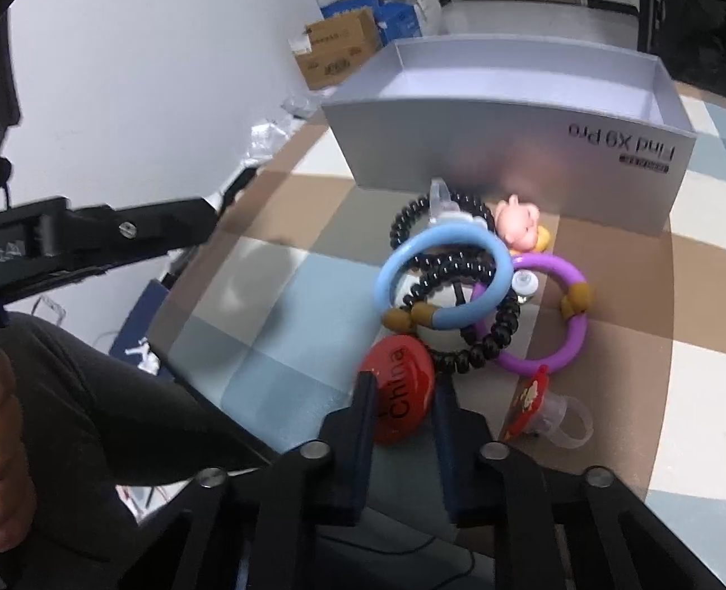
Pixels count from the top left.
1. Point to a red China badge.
[397, 390]
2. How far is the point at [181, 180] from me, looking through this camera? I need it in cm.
83.7 cm
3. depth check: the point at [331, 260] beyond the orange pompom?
There isn't an orange pompom in this view.
